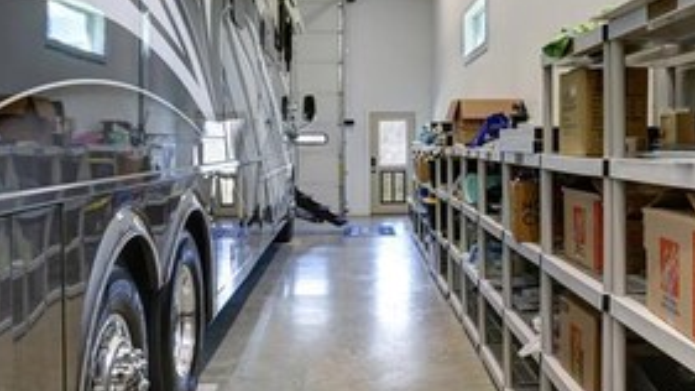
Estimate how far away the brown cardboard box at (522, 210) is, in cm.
336.1
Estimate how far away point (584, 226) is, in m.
2.554
